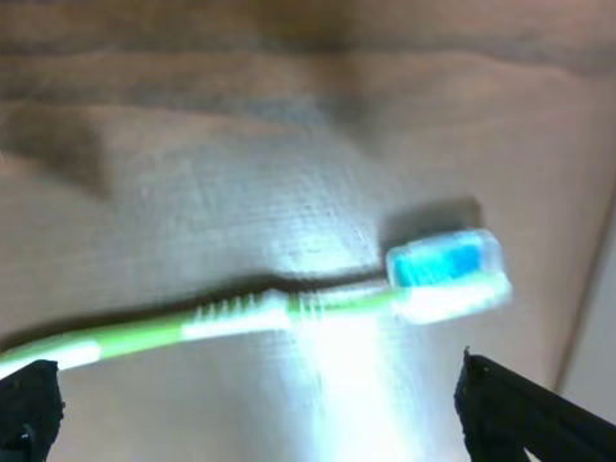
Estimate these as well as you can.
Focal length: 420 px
the green-and-white toothbrush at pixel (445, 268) lateral side vs the fingertips: Right
fingertip plane to the green-and-white toothbrush: 53 millimetres
